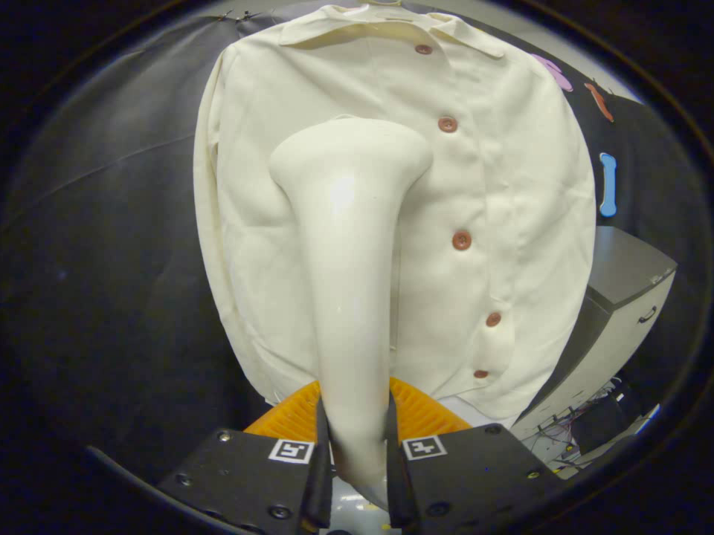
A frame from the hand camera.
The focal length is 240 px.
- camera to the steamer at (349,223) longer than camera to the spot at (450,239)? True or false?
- false
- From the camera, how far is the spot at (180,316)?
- From where the picture was taken, the spot at (180,316) is about 28.7 cm away.
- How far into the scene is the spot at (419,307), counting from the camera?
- From the viewpoint of this photo, the spot at (419,307) is 18.8 cm away.
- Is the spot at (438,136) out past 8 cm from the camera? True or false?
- true
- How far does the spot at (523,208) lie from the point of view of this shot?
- Measured from the camera, the spot at (523,208) is 15.5 cm away.
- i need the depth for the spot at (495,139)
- From the lens, the spot at (495,139) is about 14.0 cm away.
